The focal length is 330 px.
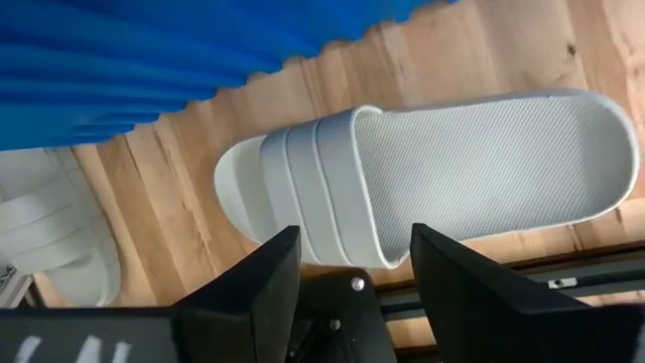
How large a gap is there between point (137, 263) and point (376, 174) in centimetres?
26.6

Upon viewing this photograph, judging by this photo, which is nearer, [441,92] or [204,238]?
[441,92]

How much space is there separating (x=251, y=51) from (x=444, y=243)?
15.8cm

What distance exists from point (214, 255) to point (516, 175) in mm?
253

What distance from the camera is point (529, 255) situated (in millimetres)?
215

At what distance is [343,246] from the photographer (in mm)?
195

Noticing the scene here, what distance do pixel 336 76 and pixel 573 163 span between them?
0.522 feet

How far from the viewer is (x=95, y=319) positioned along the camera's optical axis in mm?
35

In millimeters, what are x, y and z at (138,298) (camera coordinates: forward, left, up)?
(341, 201, -124)

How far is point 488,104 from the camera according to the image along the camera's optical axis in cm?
20.0

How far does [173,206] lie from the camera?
303 mm

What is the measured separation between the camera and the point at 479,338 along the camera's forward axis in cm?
6.6

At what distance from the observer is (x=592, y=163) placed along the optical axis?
18.7cm

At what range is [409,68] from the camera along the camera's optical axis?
8.53 inches

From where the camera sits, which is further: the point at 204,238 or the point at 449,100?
the point at 204,238

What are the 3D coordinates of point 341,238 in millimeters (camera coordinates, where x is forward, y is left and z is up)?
(194, -7, -34)

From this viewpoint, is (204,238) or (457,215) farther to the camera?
(204,238)

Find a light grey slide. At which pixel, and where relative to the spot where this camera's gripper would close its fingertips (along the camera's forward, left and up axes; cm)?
[432,172], offset (10.9, -5.9, 2.4)
